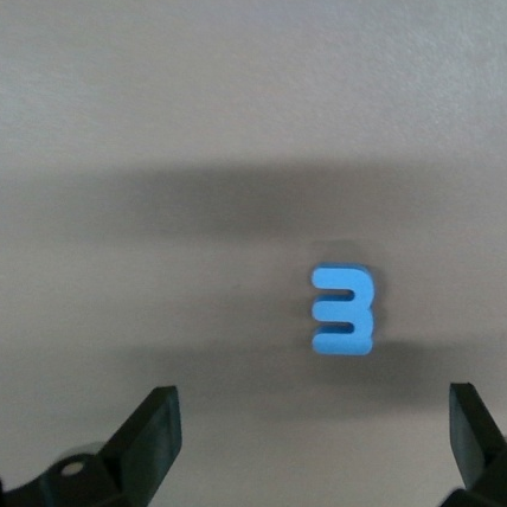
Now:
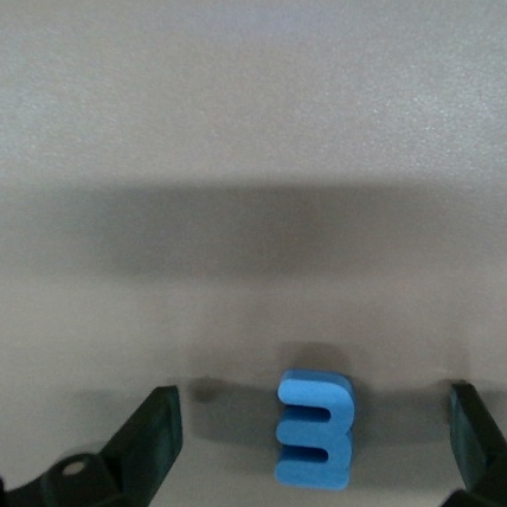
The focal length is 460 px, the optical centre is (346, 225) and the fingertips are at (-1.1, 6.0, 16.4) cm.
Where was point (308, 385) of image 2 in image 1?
[336, 271]
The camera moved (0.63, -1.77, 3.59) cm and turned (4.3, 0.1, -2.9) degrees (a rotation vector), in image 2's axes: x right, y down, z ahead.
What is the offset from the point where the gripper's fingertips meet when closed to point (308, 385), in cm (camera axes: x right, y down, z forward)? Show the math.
Match in image 1: (336, 271)
Lens distortion: small
Corrected for the turn = (336, 271) rotated by (-4.3, -0.1, 2.9) degrees = (332, 306)
Parallax in y = 306 − 385 = -79 px
Pixels from centre = 306 − 225 = 81 px
Depth = (focal length × move down − pixels from centre × move ahead) / parallax = (460 × (-1.77) − 81 × 3.59) / (-79) = (-814.2 − 290.79) / (-79) = -1104.99 / (-79) = 14.0 cm
Right of the camera = (x − centre x) × depth / focal length = (308 − 346) × 14.0 / 460 = -1.2 cm
Down from the camera = (y − centre y) × depth / focal length = (385 − 225) × 14.0 / 460 = 4.9 cm
Offset = (right, down, depth) − fingertips = (-1.2, 4.9, 14.0) − (-1.1, 6.0, 16.4) = (-0.1, -1.1, -2.4) cm
Would closing now pinch that exact spot? maybe
